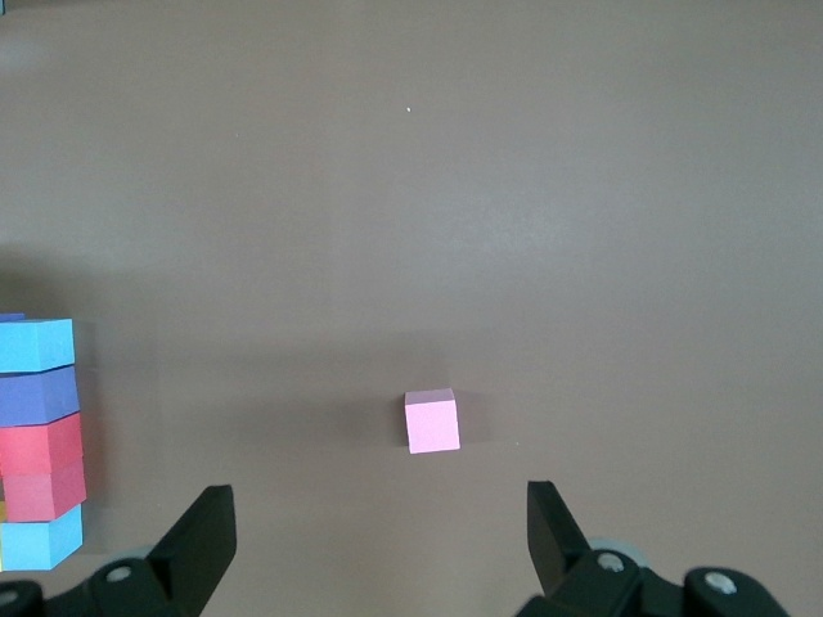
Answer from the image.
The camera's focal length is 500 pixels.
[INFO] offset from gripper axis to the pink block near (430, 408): 0.033 metres right; 0.105 metres down
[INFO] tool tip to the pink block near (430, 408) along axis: 0.419 metres
